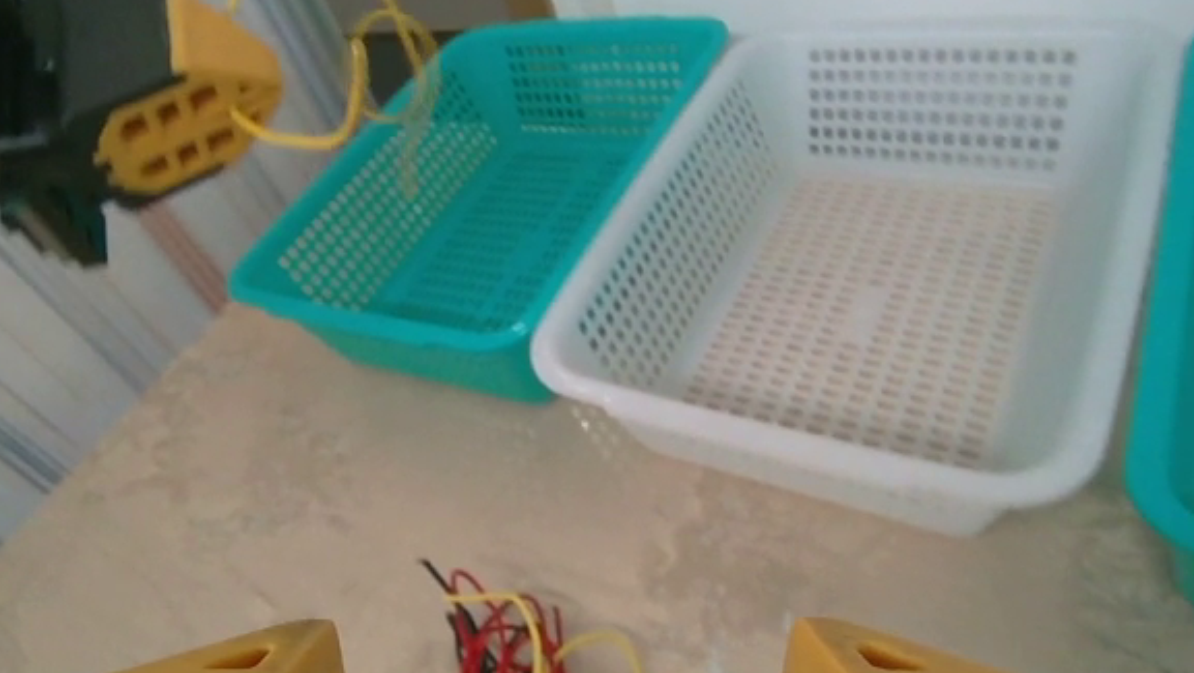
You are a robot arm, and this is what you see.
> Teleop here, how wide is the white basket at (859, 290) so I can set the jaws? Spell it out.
two hundred sixty-nine millimetres
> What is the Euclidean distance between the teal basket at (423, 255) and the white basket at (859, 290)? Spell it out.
three hundred fifty-four millimetres
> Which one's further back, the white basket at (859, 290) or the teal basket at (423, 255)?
the teal basket
